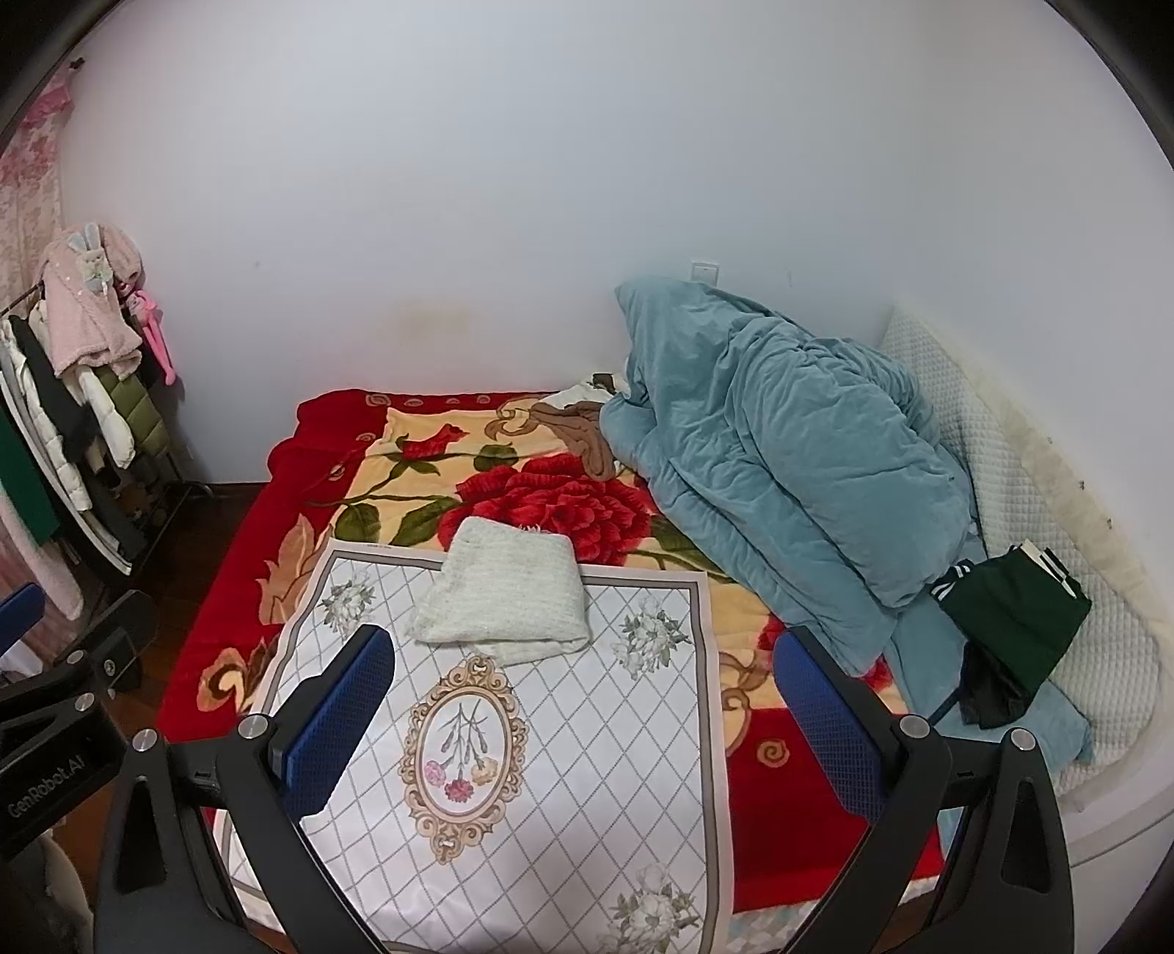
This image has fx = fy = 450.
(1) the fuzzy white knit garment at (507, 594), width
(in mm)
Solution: 262 mm
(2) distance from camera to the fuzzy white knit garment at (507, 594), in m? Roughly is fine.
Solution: 0.72 m
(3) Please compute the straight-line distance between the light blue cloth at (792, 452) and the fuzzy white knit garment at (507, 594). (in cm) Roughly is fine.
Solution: 55 cm
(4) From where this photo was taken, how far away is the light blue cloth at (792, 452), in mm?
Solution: 726 mm
